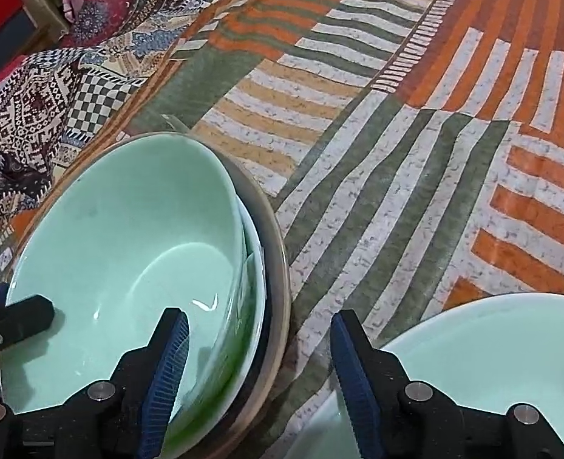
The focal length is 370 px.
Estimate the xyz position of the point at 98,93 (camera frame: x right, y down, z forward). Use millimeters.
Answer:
(-277, -209, 498)

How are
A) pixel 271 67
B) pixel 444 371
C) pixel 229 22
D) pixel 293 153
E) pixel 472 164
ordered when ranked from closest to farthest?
pixel 444 371, pixel 472 164, pixel 293 153, pixel 271 67, pixel 229 22

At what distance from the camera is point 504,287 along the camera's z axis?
0.465ft

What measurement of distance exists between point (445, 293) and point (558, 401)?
72 millimetres

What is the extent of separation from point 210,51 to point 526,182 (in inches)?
10.21

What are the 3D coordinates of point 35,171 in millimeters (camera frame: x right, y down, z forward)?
(-415, -99, 531)

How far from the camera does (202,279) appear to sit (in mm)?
172

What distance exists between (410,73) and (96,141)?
298mm

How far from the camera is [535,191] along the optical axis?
5.86 inches

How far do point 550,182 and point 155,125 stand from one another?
25.8cm

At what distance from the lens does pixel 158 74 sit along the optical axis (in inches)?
14.17

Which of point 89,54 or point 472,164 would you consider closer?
point 472,164

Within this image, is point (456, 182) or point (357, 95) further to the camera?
point (357, 95)

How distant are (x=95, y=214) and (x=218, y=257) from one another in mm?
71

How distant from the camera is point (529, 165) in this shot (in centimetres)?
15.5

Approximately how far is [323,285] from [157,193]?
0.092m

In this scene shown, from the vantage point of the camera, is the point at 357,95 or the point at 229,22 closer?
the point at 357,95

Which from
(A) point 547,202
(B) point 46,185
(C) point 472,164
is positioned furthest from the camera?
(B) point 46,185

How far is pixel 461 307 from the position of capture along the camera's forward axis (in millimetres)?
132

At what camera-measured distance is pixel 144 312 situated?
0.177 meters

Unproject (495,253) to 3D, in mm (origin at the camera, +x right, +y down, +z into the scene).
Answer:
(96, 10, 148)

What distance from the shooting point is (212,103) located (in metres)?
0.256

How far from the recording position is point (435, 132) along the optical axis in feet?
0.636
